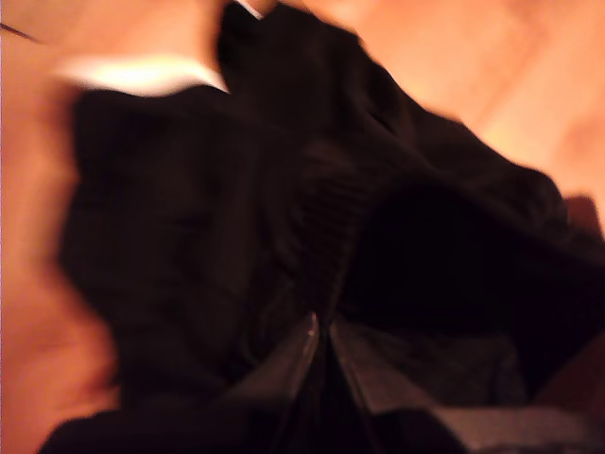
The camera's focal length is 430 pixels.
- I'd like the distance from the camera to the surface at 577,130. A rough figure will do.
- roughly 12 inches
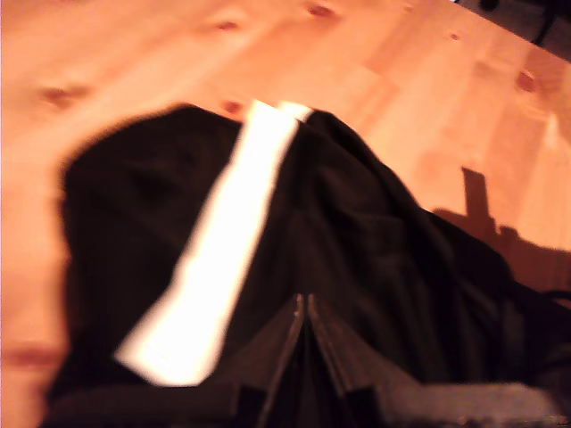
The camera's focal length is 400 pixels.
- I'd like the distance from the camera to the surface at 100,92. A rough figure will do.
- roughly 12 inches
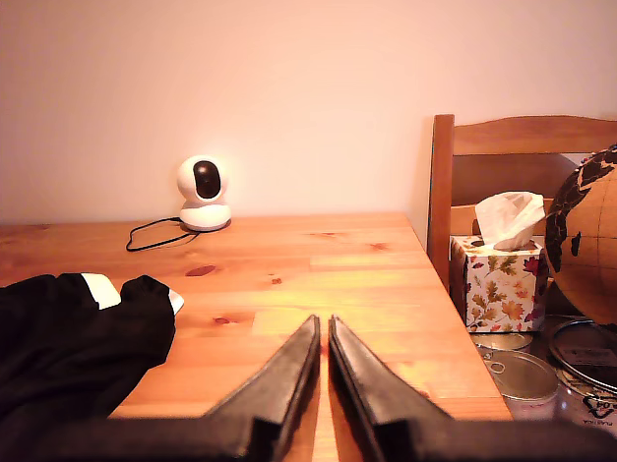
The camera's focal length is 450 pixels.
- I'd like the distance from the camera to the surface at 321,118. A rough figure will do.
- roughly 30 inches
